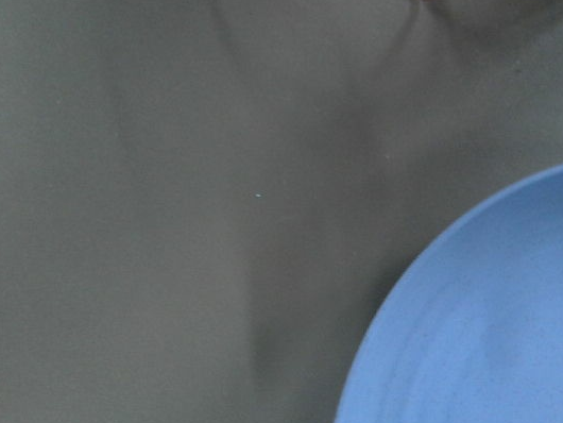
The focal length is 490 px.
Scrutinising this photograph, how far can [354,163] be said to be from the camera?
182 mm

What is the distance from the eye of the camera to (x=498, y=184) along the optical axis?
0.608 ft

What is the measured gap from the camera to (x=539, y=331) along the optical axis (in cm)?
18.0

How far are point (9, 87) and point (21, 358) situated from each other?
95 millimetres

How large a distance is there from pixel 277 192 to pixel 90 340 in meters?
0.083

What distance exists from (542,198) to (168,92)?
0.460ft

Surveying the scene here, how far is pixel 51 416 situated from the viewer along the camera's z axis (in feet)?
0.565

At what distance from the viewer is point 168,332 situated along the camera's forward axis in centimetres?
17.6

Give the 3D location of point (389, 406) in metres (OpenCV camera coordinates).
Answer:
(0.037, 0.066, 0.168)

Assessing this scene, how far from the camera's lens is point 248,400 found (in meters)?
0.175

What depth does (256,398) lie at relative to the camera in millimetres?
176

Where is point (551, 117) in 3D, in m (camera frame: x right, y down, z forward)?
(0.106, -0.037, 0.188)

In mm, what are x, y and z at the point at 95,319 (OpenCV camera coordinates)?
(-65, 37, 175)

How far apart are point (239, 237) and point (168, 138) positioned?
44 mm

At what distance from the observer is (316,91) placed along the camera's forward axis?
0.183 metres

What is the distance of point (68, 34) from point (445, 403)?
0.190 metres

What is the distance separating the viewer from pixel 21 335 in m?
0.173
